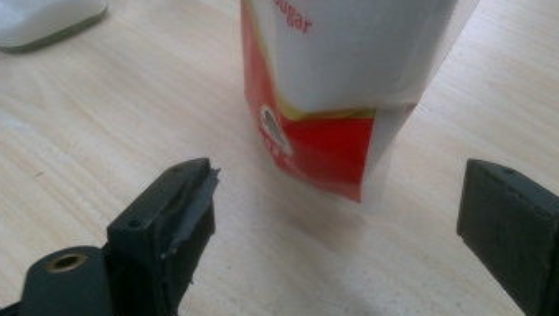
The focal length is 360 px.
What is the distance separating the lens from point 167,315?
7.0 cm

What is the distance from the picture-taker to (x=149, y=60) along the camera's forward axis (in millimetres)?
220

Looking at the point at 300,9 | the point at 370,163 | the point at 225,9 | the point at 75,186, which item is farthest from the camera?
the point at 225,9

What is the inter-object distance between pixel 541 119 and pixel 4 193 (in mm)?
284

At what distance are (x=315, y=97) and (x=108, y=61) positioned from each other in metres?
0.160

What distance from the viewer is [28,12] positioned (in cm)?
20.5

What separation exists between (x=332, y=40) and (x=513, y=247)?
2.59 inches

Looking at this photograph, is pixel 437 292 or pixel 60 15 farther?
pixel 60 15

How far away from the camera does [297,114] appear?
4.69 inches

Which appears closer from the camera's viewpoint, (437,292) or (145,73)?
(437,292)

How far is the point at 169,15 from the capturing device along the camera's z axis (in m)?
0.249

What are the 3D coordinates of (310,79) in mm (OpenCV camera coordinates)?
(9, -23, 106)

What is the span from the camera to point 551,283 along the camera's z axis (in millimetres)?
66

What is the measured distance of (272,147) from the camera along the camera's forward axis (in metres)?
0.155

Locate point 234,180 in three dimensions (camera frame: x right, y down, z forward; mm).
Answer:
(-21, 10, 171)

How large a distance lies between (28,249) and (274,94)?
0.376ft

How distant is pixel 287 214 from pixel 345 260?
32 millimetres

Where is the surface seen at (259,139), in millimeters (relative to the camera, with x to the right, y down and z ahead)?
(-10, -10, 187)

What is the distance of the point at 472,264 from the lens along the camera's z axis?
149mm

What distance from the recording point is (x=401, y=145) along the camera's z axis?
0.618ft

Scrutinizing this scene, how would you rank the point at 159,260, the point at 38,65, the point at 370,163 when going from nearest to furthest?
1. the point at 159,260
2. the point at 370,163
3. the point at 38,65

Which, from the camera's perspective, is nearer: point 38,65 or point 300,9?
point 300,9

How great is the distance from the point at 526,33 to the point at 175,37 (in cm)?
26.1
